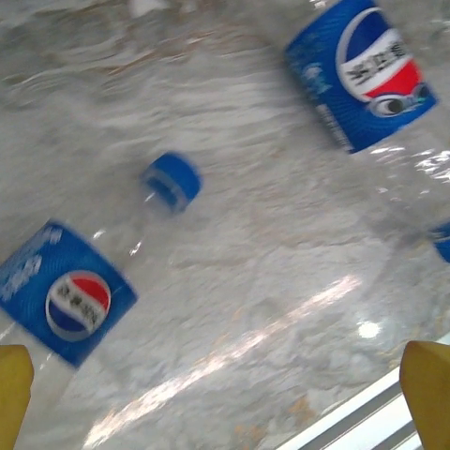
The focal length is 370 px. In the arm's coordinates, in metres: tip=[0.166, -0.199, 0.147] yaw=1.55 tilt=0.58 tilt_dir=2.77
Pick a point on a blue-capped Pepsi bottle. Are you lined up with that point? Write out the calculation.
Blue-capped Pepsi bottle: pixel (367, 88)
Where the gripper would land: (165, 304)
Offset right in the image ~ 0.105 m
Offset up in the image ~ 0.122 m
Image right, in the arm's axes = (cos(yaw), sin(yaw)) = (cos(1.55), sin(1.55)) = (0.021, 1.000)
Image up, in the arm's axes = (-sin(yaw), cos(yaw)) = (-1.000, 0.021)
Move = offset right * image right + offset up * image up = 0.105 * (0.021, 1.000) + 0.122 * (-1.000, 0.021) = (-0.120, 0.108) m
Target = tip + move = (0.166, -0.199) + (-0.120, 0.108) = (0.046, -0.091) m
Length of the move = sqrt((-0.120)**2 + 0.108**2) = 0.161 m
Lined up (within 0.02 m)? 0.161 >= 0.02, so no
